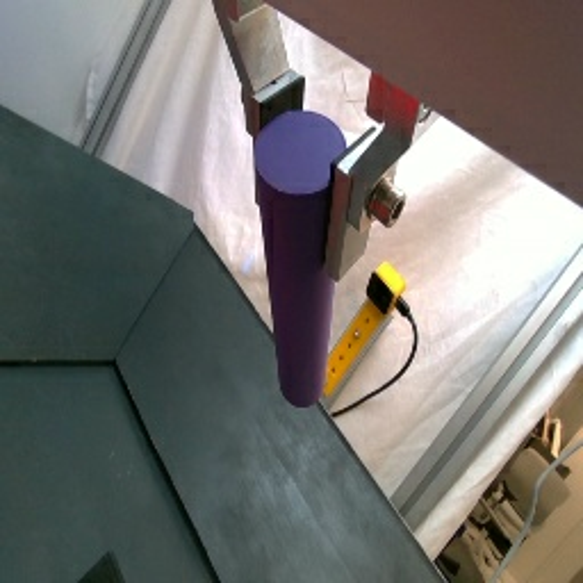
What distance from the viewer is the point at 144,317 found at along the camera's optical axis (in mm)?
538

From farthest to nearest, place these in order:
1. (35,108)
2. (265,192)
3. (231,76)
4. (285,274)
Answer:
(35,108), (231,76), (285,274), (265,192)

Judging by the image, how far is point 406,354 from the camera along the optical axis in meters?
0.556

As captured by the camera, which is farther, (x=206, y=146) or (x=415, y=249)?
(x=206, y=146)

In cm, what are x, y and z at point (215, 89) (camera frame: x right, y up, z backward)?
(-14.5, 32.1, -74.5)

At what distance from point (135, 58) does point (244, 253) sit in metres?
0.524

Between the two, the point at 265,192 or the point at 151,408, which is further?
the point at 151,408

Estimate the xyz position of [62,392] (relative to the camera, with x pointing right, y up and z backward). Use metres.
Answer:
(-0.263, -0.088, -0.419)

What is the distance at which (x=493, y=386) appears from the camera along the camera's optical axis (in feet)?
1.514

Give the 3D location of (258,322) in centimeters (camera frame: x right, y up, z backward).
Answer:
(-4.1, -3.3, -56.0)

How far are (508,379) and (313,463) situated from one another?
0.265m

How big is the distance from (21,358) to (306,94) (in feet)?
1.885

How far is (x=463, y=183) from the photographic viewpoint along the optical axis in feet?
1.775

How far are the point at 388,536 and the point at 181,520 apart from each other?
9.87 inches

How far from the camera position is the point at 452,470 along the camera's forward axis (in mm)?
468

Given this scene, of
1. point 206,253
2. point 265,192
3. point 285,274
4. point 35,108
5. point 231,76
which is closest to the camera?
point 265,192

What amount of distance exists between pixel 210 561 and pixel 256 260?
37.6 cm

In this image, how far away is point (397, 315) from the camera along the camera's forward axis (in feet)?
1.872

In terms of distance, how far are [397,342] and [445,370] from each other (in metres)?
0.076

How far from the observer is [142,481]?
0.416 metres

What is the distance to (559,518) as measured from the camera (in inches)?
86.63

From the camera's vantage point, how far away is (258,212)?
678 mm

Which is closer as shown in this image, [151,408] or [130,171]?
[151,408]
